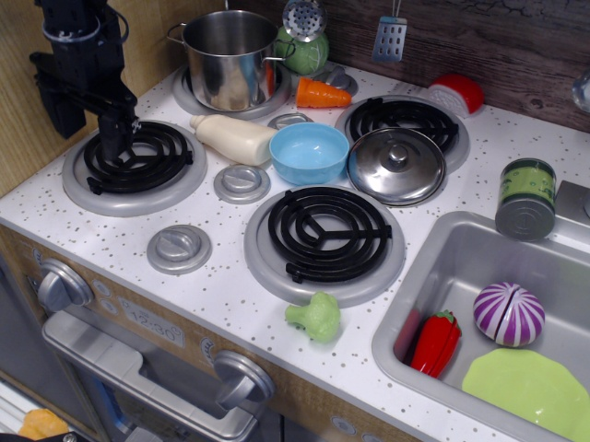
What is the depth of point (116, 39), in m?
0.424
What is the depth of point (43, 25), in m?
0.392
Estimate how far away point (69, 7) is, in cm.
37.6
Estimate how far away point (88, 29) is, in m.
0.392
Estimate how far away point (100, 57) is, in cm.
41.7
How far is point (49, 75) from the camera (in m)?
0.445
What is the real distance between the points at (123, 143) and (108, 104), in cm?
3.8
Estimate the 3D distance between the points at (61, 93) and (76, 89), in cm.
3.5
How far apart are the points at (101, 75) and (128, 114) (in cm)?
3.6
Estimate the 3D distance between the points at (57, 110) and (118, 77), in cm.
6.3
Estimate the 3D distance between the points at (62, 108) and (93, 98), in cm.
3.5
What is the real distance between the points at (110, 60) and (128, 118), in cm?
4.6
